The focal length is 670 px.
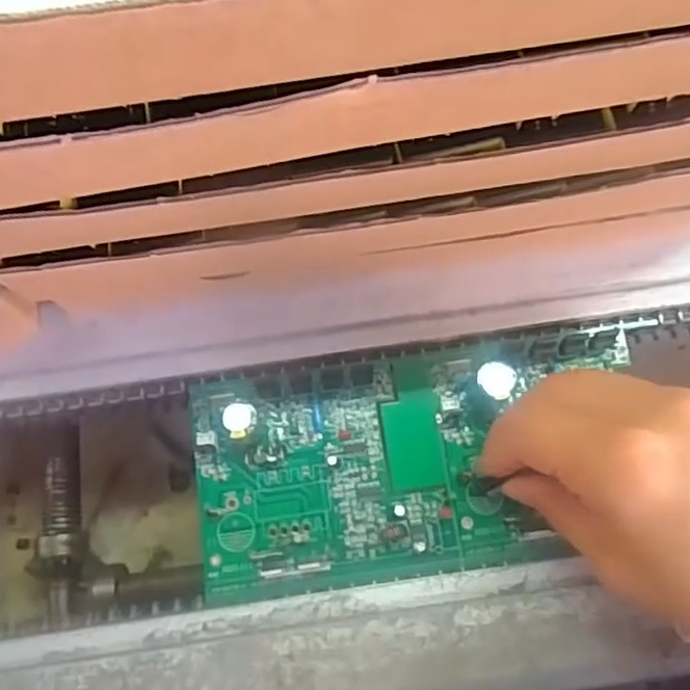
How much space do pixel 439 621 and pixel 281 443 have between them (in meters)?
0.102

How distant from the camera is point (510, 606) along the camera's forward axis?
274 mm

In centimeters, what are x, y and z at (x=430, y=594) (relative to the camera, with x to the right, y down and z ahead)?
(3.6, 10.5, 28.1)

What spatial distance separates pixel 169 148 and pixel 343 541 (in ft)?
0.608

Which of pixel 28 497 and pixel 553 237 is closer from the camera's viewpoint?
pixel 553 237

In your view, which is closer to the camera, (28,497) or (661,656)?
(661,656)

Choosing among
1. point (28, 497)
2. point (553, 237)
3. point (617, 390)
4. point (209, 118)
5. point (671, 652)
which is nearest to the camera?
point (209, 118)

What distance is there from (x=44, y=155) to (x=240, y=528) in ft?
0.593

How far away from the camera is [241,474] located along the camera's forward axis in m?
0.304

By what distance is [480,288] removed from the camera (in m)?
0.315

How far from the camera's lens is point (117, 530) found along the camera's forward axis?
0.396 metres

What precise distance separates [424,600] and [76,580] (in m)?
0.188

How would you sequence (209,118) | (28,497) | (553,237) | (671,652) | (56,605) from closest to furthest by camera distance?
(209,118)
(671,652)
(553,237)
(56,605)
(28,497)

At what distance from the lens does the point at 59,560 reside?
1.154 feet

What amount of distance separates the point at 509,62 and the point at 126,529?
33.5 cm

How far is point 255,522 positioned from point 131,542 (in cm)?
13.6

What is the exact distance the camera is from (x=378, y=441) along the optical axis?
12.06 inches

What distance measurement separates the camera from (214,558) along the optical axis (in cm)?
29.4

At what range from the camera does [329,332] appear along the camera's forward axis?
0.308 m

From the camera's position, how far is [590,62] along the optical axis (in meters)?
0.181

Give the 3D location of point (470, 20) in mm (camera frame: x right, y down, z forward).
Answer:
(30, -78, 161)

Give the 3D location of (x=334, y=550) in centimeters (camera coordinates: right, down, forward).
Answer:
(-0.5, 9.0, 29.4)

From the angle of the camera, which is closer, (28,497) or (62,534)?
(62,534)
